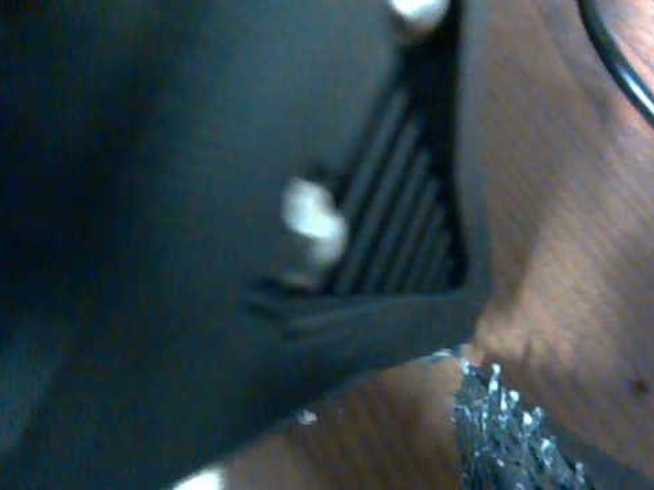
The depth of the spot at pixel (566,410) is 101mm.
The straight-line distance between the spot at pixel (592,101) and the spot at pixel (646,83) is 14mm.
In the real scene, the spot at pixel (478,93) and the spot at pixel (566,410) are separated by 85mm, point to point.
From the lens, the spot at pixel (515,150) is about 121mm away.
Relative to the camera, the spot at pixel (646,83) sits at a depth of 122mm.
